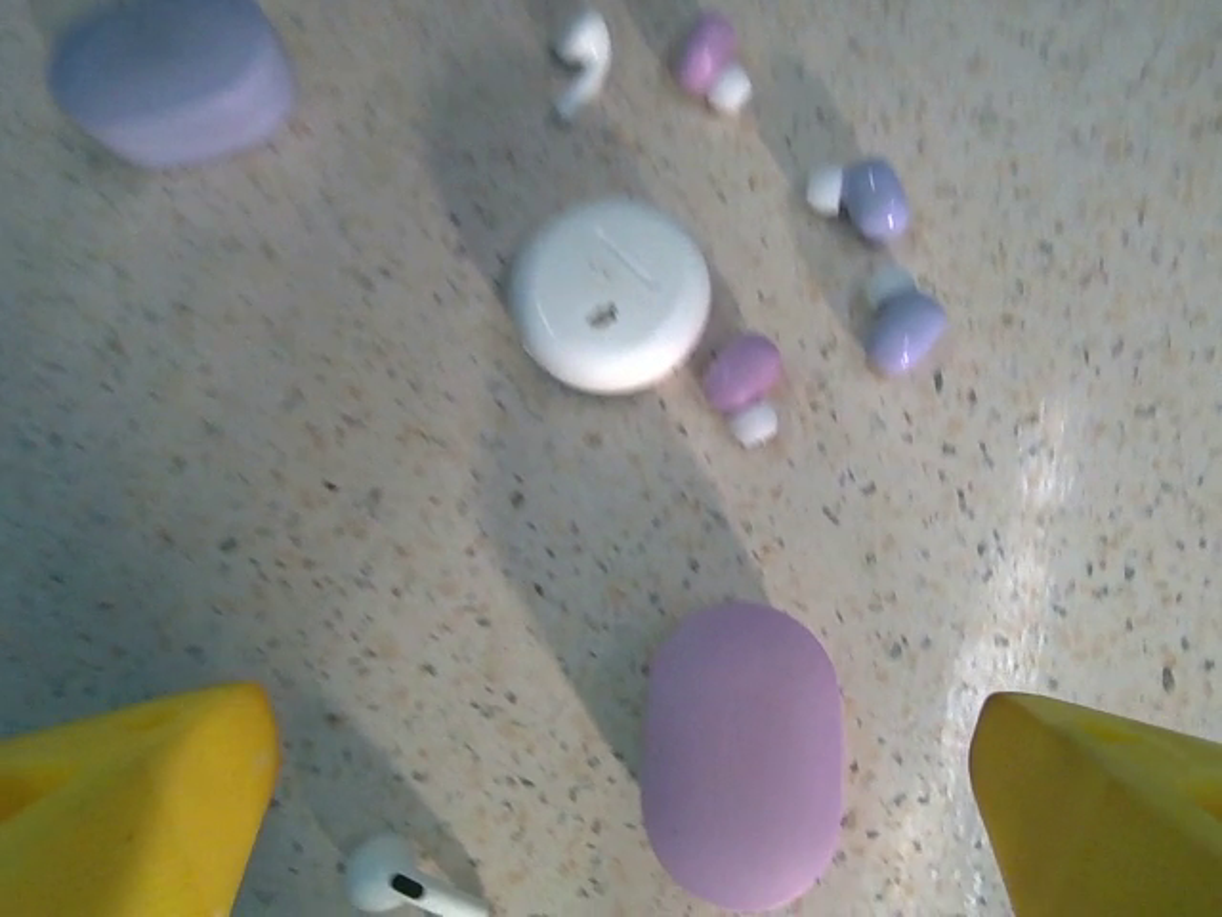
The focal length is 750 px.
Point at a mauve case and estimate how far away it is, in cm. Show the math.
Location: (741, 757)
Endpoints: (645, 753), (845, 760)
Size in the image = sqrt((845 - 645)^2 + (760 - 753)^2) = 200 px
True size ≈ 4.0 cm
Distance from the camera = focal length * true size / size in the image = 750 * 4.0 / 200 = 15.0 cm
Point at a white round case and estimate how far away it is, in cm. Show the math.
Location: (611, 298)
Endpoints: (534, 358), (688, 235)
Size in the image = sqrt((688 - 534)^2 + (358 - 235)^2) = 197 px
True size ≈ 4.8 cm
Distance from the camera = focal length * true size / size in the image = 750 * 4.8 / 197 = 18.3 cm
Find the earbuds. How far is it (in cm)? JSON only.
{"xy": [741, 383], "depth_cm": 17.8}
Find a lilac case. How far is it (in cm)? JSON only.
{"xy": [172, 79], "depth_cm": 18.9}
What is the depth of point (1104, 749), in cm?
7.1
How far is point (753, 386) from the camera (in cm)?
17.8
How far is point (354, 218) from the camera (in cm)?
20.7
